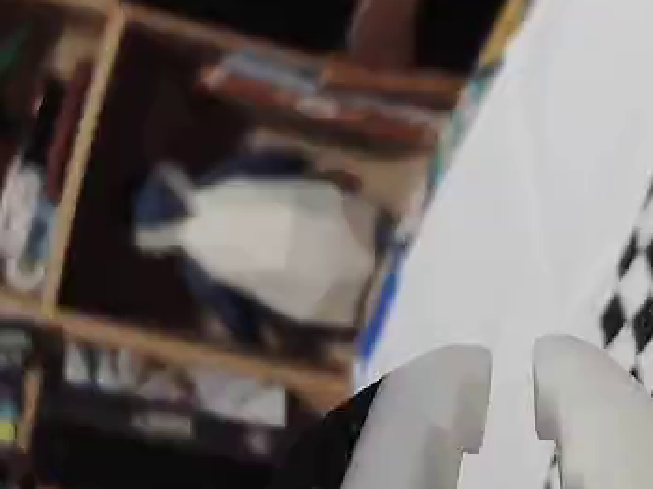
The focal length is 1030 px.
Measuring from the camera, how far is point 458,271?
0.634 meters

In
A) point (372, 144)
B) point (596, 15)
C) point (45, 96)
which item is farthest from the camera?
point (372, 144)

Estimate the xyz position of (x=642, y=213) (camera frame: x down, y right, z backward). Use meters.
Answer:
(-0.012, 0.131, -0.410)

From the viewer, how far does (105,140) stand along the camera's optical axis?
1.440 meters

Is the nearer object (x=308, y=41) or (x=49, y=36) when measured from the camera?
(x=308, y=41)

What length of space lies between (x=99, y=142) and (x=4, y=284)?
0.261m

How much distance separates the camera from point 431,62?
0.849 metres

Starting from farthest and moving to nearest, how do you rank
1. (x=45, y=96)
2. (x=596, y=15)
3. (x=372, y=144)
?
(x=372, y=144), (x=45, y=96), (x=596, y=15)

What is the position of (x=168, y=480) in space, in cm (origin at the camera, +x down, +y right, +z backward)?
(27.8, -19.1, -116.0)

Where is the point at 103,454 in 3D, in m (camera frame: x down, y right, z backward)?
(0.247, -0.267, -1.149)

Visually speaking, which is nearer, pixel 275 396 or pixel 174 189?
pixel 275 396

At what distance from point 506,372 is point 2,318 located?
33.69 inches

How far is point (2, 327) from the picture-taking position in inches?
47.28

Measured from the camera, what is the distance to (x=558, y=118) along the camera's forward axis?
0.527 meters

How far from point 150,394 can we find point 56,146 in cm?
40.7

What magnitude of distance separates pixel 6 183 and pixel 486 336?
1.032 metres

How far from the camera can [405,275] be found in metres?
0.760

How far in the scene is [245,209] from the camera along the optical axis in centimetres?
143.1

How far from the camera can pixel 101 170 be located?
1.465 metres

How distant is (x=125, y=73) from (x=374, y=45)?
27.99 inches

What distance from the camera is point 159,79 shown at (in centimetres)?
152.8

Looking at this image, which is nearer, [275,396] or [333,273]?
[275,396]

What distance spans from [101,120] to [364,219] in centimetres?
39.7
